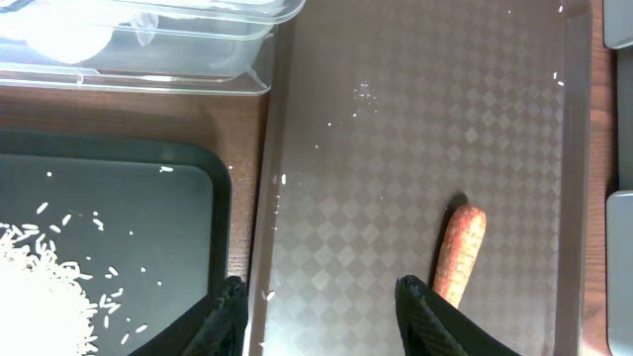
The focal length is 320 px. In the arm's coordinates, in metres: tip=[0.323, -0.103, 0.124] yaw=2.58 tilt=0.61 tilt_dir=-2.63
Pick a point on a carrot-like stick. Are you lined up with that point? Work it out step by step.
Carrot-like stick: at (467, 222)
Where the gripper would land if lowered vertically: (255, 239)
Gap right in the picture ≈ 0.156 m
Gap up in the picture ≈ 0.012 m
Picture right, in the arm's axes = (cos(yaw), sin(yaw)) = (cos(2.58), sin(2.58)) = (-0.846, 0.533)
Picture up, in the arm's axes = (-sin(yaw), cos(yaw)) = (-0.533, -0.846)
Move = gap right × picture right + gap up × picture up = 0.156 × (-0.846, 0.533) + 0.012 × (-0.533, -0.846) = (-0.138, 0.073) m
New position = tip + move = (0.323, -0.103) + (-0.138, 0.073) = (0.185, -0.030) m
Distance to move = √((-0.138)² + 0.073²) = 0.156 m
Lined up (within 0.02 m)? 0.156 ≥ 0.02, so no
